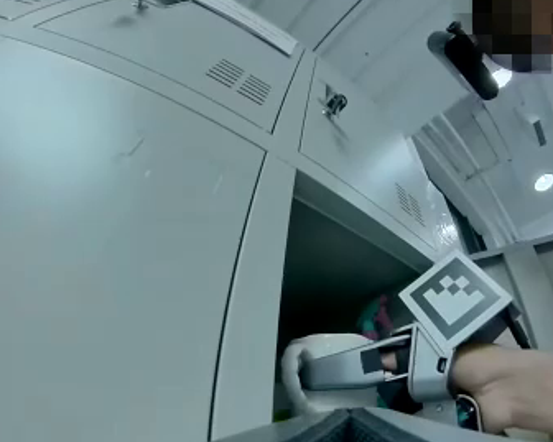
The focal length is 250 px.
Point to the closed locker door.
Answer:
[43,281]

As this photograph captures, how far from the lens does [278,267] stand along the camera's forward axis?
0.525 feet

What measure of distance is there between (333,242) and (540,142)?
211.20 inches

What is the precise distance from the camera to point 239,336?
12.0cm

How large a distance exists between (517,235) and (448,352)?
670.8 centimetres

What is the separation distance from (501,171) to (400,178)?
5299 millimetres

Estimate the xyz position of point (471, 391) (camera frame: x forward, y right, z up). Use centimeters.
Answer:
(11.2, 13.6, -11.8)

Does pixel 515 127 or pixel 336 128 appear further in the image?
pixel 515 127

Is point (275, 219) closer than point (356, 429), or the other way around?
point (356, 429)

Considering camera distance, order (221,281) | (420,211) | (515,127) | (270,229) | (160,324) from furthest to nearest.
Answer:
(515,127), (420,211), (270,229), (221,281), (160,324)

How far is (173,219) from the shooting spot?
0.14 m

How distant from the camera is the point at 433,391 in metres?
0.12

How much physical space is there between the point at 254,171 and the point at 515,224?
21.870 ft

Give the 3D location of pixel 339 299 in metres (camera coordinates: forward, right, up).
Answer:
(0.425, 0.113, -0.142)

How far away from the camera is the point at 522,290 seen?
0.672ft

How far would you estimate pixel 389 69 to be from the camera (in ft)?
4.58

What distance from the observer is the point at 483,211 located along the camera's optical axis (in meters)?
4.12

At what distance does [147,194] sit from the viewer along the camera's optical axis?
5.63 inches
